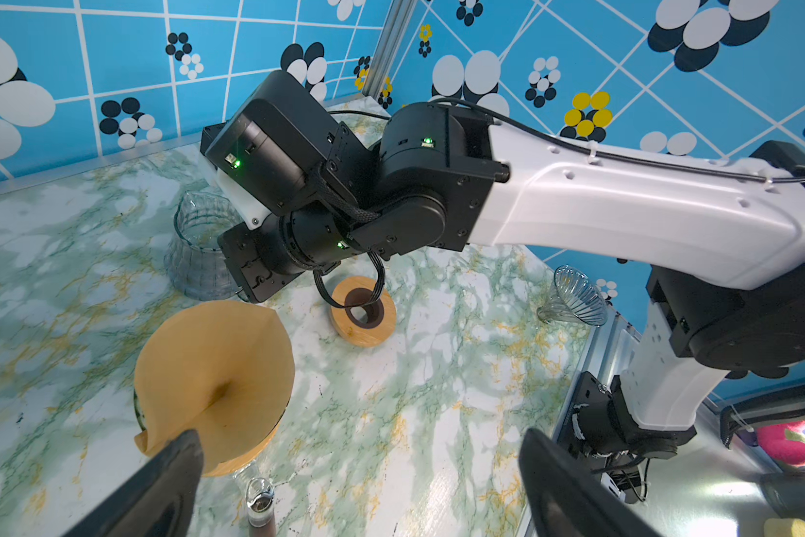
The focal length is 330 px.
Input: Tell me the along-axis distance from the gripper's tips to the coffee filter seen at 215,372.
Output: 12.9 centimetres forward.
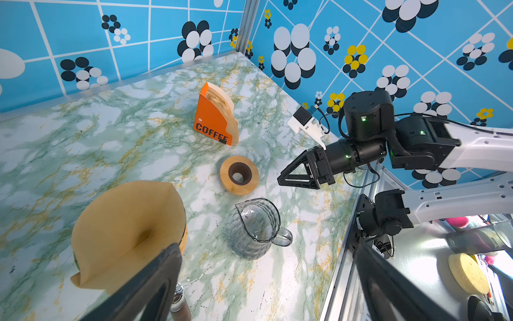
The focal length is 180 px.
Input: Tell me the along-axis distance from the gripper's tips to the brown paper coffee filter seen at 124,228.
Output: 8.9 centimetres forward.
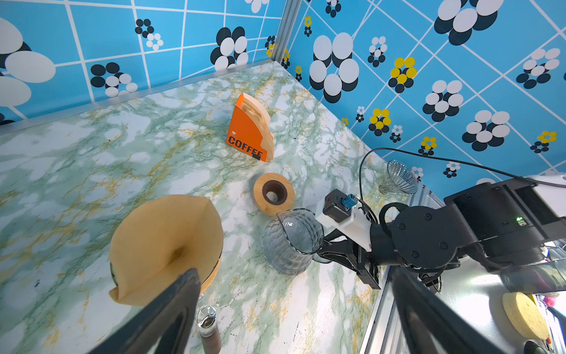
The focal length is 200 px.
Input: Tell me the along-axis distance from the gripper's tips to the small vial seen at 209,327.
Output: 6.6 centimetres forward.
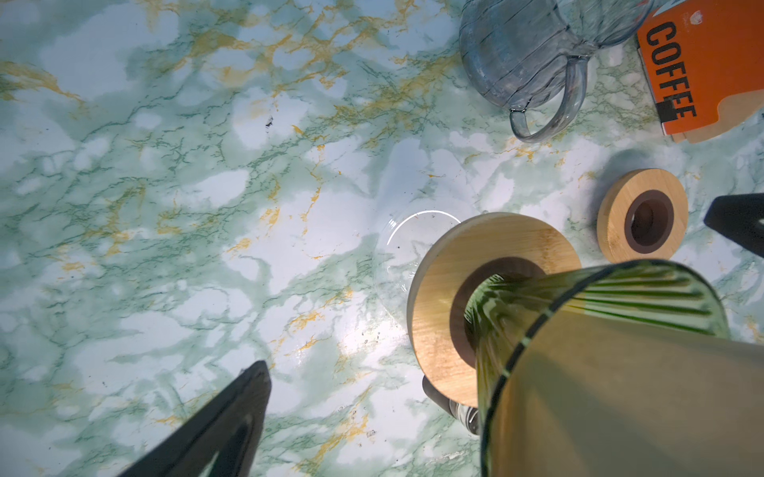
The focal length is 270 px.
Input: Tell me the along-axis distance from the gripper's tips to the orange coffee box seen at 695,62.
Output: 20.6 centimetres forward.
